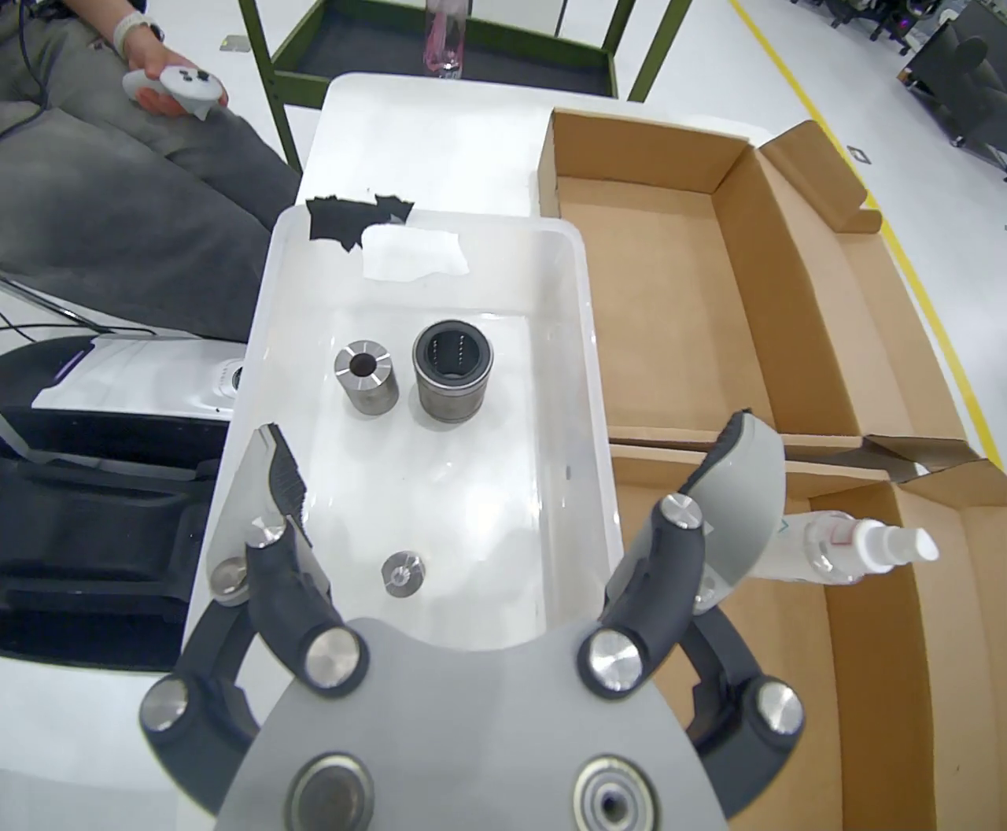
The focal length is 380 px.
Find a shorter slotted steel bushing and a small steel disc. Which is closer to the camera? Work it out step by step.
Shorter slotted steel bushing: pixel (363, 377), depth: about 25.2 cm
Small steel disc: pixel (403, 574), depth: about 21.0 cm
Compare the depths: 21.0 < 25.2
Closer to the camera: small steel disc
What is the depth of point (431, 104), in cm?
43.7
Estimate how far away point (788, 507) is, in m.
0.30
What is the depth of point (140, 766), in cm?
37.9
